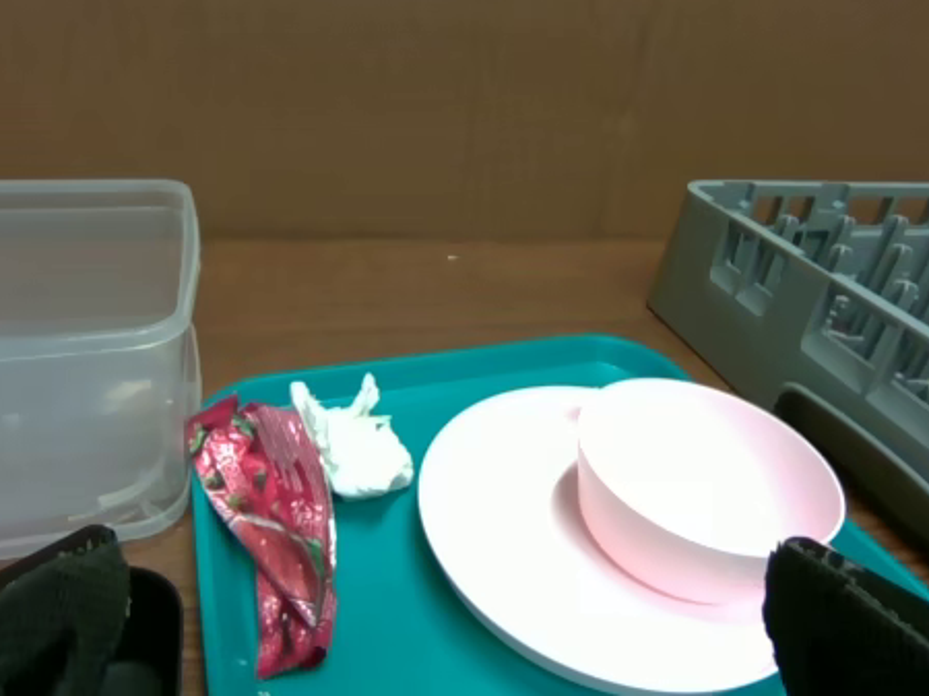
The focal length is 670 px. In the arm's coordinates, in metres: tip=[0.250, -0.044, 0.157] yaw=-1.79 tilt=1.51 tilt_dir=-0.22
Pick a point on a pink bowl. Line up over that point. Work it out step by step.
Pink bowl: at (707, 482)
Where the gripper would land: below the picture
Error right in the picture: about 0.155 m
Error up in the picture: about 0.207 m
Picture right, in the arm's axes = (cos(yaw), sin(yaw)) = (cos(-1.79), sin(-1.79)) = (-0.217, -0.976)
Picture up, in the arm's axes = (-sin(yaw), cos(yaw)) = (0.976, -0.217)
Move = error right * picture right + error up * picture up = 0.155 * (-0.217, -0.976) + 0.207 * (0.976, -0.217) = (0.168, -0.196) m
Goal = tip + move = (0.250, -0.044) + (0.168, -0.196) = (0.418, -0.240) m
Distance to move = sqrt(0.168^2 + (-0.196)^2) = 0.258 m
Lined up before the move (within 0.02 m)? 0.258 >= 0.02, so no
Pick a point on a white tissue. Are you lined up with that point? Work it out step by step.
White tissue: at (362, 451)
Where the gripper would land: below the picture
Error right in the picture: about -0.028 m
Error up in the picture: about 0.185 m
Picture right, in the arm's axes = (cos(yaw), sin(yaw)) = (cos(-1.79), sin(-1.79)) = (-0.217, -0.976)
Picture up, in the arm's axes = (-sin(yaw), cos(yaw)) = (0.976, -0.217)
Move = error right * picture right + error up * picture up = -0.028 * (-0.217, -0.976) + 0.185 * (0.976, -0.217) = (0.187, -0.013) m
Goal = tip + move = (0.250, -0.044) + (0.187, -0.013) = (0.437, -0.057) m
Distance to move = sqrt(0.187^2 + (-0.013)^2) = 0.187 m
Lined up (within 0.02 m)? 0.187 >= 0.02, so no
